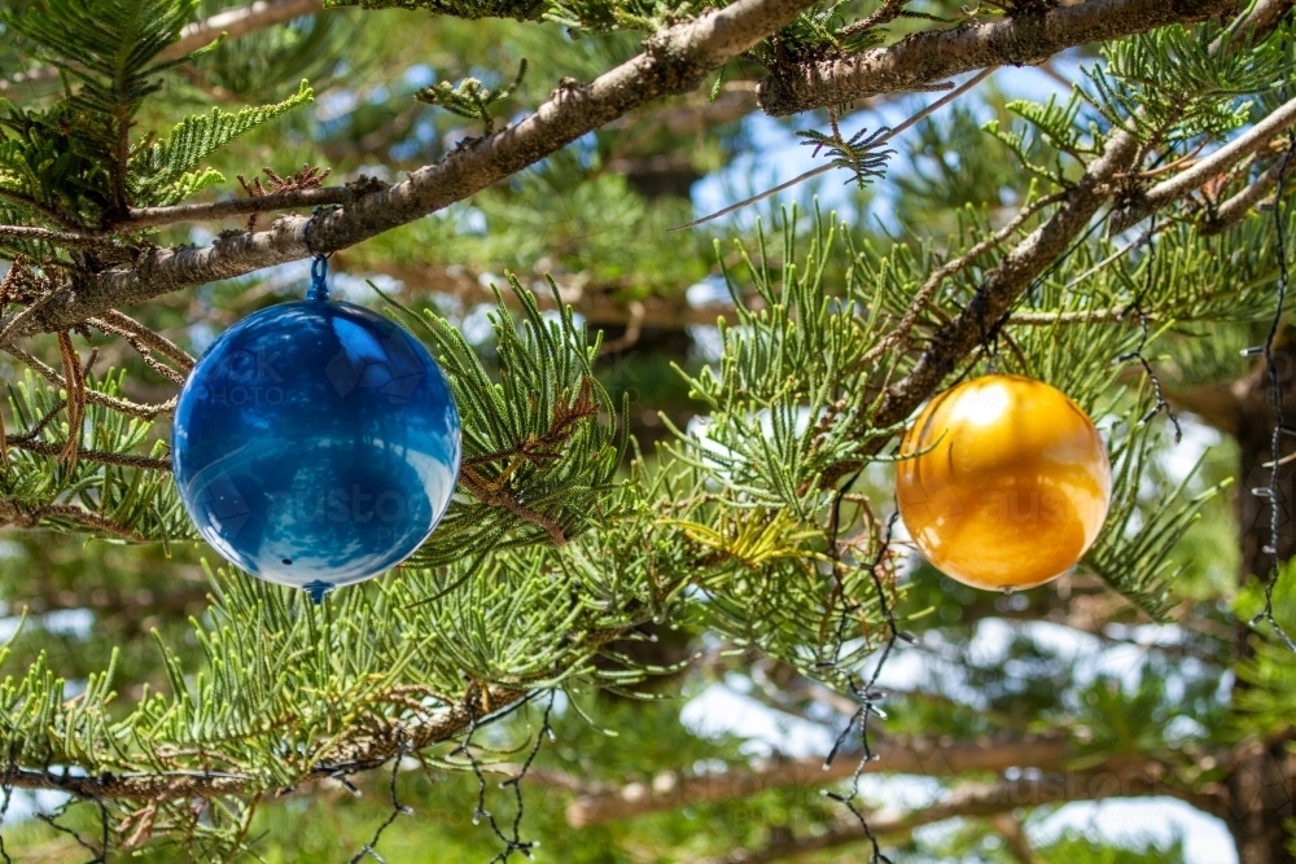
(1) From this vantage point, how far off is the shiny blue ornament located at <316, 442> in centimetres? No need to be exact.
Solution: Roughly 140 cm from the viewpoint.
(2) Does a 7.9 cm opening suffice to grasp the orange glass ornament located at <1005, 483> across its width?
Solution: no
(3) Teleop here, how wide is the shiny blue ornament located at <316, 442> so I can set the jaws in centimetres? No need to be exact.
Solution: Around 19 cm across.
